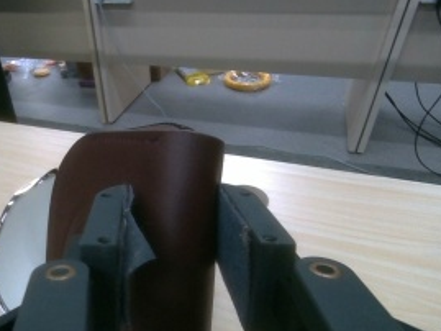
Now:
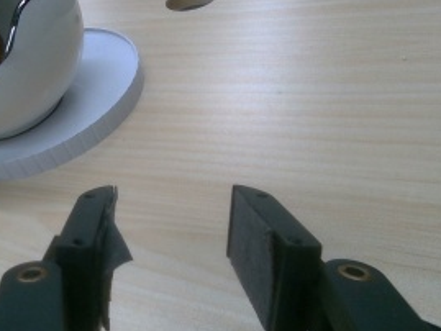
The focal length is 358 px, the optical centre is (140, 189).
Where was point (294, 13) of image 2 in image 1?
[341, 247]
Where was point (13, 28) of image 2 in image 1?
hidden
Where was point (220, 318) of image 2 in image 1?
out of view
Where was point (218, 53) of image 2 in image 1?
hidden
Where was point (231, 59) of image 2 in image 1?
hidden
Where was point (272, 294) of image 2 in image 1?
on the gripper
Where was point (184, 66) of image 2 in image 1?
hidden
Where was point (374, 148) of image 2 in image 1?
out of view
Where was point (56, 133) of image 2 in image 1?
out of view
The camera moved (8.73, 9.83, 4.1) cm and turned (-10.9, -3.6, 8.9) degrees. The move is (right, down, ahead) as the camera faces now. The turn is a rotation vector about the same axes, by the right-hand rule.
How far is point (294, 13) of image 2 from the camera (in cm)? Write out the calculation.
In image 1: (341, 247)
Lens distortion: small
With the camera's turn undone = (341, 247) rotated by (10.9, 3.6, -8.9) degrees = (372, 145)
Disparity in y = 145 - 13 = 132 px
Pixels from centre = 145 - 189 = -44 px
Depth = (focal length · move down - pixels from centre · move ahead) / disparity = (358 · 9.83 - (-44) · 4.1) / 132 = (3519.14 - (-180.4)) / 132 = 3699.54 / 132 = 28.0 cm
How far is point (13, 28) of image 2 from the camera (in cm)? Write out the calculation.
In image 1: hidden, so can't triangulate
Depth by eye ≈ 17.4 cm
